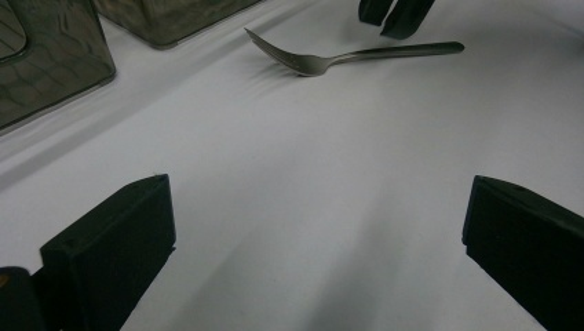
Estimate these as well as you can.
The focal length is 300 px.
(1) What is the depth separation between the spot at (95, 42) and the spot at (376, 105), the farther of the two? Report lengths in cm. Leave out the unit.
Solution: 4.3
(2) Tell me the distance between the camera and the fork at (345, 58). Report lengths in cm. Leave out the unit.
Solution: 22.4
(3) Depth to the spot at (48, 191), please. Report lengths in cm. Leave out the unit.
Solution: 13.3
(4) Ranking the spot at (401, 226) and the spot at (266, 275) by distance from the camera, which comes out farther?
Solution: spot at (401, 226)
